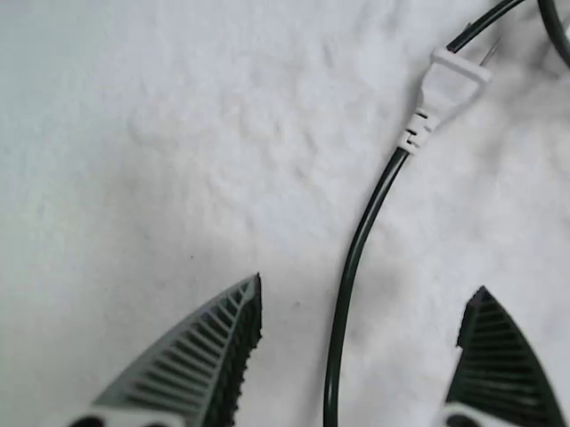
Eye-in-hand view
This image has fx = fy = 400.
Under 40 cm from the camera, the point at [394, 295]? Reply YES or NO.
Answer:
YES
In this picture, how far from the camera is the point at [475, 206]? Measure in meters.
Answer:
0.15 m
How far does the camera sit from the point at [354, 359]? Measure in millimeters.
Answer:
148 mm
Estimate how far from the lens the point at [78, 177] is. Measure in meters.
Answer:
0.19 m
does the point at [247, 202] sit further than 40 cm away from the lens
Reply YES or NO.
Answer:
NO
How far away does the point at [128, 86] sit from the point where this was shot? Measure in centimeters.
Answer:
19 cm
